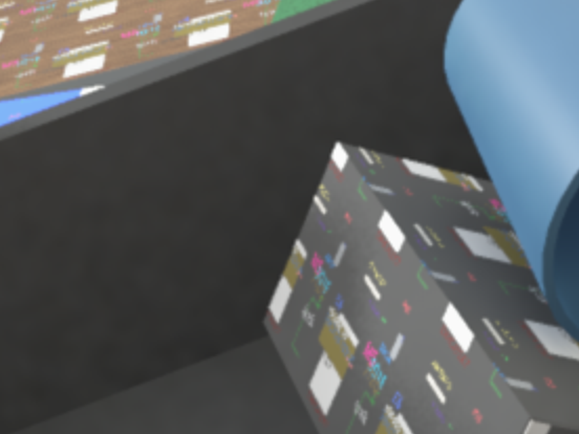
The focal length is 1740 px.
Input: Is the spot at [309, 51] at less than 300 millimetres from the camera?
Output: No.
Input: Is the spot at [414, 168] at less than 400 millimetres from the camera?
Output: No.
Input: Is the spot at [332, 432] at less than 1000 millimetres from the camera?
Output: Yes.
